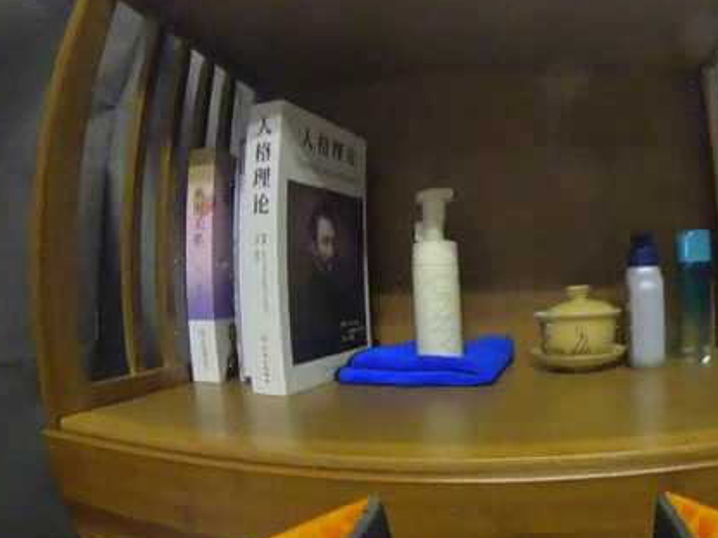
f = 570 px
Prompt: Give me the range from the camera to the cabinet seen at (480,450).
Response: 0.28 m

Prompt: Depth reading at the spot at pixel (244,199)?
Response: 0.48 m

Prompt: Q: distance between the spot at pixel (61,145) and the cabinet seen at (480,450)?
Response: 0.35 m

Prompt: nearer the camera? the spot at pixel (61,145) or the spot at pixel (522,287)
Response: The spot at pixel (61,145)

Prompt: Could you tell me how far apart the spot at pixel (244,199) and the spot at pixel (385,243) really are?
Response: 0.22 m

Prompt: Estimate the distance that separates the spot at pixel (522,287) and the spot at pixel (541,299).
Response: 0.03 m

Prompt: what's the real distance the spot at pixel (694,473) to the spot at pixel (370,230)
Response: 0.49 m

Prompt: closer to camera: the spot at pixel (694,473) or the spot at pixel (541,299)?
Response: The spot at pixel (694,473)

